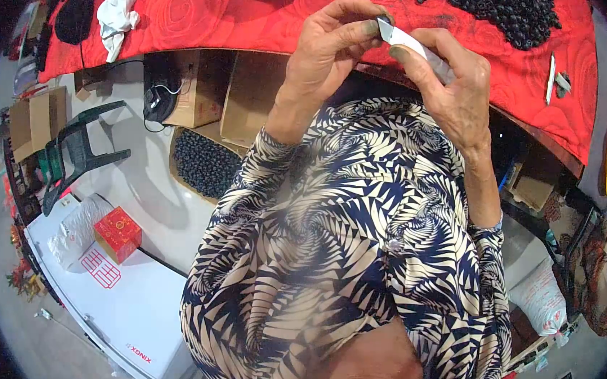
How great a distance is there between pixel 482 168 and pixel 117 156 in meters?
1.594

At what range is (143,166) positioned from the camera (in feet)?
3.222

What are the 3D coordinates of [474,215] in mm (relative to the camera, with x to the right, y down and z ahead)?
(255, 39, 258)

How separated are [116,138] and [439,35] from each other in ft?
4.914

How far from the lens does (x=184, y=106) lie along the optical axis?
0.608 metres

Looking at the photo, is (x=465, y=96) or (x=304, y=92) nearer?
(x=465, y=96)

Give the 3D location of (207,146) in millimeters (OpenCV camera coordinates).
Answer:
(-319, -144, 682)

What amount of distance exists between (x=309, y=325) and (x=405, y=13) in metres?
0.336

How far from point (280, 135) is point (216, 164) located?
50.0 cm

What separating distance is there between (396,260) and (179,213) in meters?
1.183

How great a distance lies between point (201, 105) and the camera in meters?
0.635

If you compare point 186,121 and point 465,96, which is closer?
point 465,96

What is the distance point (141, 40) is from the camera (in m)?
0.261

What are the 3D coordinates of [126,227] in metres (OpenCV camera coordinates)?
(-1.201, 0.251, 1.125)

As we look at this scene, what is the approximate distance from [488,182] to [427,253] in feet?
0.395

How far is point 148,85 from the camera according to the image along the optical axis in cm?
57.9

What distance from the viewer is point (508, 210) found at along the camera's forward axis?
737mm

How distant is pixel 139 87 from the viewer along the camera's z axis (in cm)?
78.4

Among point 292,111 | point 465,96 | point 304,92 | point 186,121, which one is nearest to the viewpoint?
point 465,96

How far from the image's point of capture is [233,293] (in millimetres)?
165

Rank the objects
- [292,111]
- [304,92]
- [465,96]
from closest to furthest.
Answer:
[465,96], [304,92], [292,111]

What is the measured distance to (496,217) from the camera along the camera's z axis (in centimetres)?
23.1
